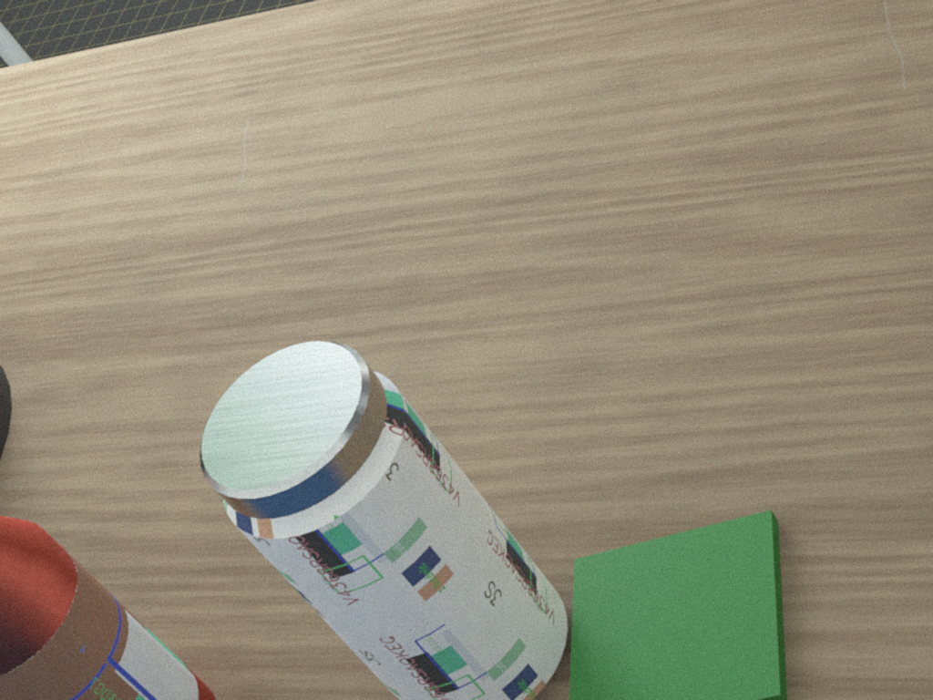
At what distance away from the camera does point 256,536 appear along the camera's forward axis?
0.635 meters

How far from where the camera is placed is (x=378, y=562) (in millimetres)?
639

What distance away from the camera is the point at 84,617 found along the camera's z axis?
2.343 ft

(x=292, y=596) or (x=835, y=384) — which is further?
(x=292, y=596)

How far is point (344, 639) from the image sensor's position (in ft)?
2.233

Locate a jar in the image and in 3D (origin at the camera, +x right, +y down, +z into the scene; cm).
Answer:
[381,529], at (-2.7, 5.7, 63.2)

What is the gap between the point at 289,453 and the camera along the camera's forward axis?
0.622 meters

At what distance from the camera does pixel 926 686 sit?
63.6cm

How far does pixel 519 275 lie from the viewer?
0.862 metres

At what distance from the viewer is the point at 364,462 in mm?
625

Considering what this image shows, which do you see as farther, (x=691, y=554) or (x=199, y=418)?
(x=199, y=418)

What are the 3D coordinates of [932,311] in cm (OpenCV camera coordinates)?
(17.2, -1.4, 73.7)

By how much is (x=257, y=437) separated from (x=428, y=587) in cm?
7.6

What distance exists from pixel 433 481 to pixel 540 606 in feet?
0.260

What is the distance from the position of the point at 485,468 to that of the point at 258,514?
18.4cm

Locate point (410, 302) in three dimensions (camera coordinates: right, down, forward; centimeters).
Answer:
(-2.5, -2.1, 88.6)

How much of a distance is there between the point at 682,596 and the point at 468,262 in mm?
237

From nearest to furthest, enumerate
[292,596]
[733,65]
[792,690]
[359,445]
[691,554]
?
[359,445]
[792,690]
[691,554]
[292,596]
[733,65]
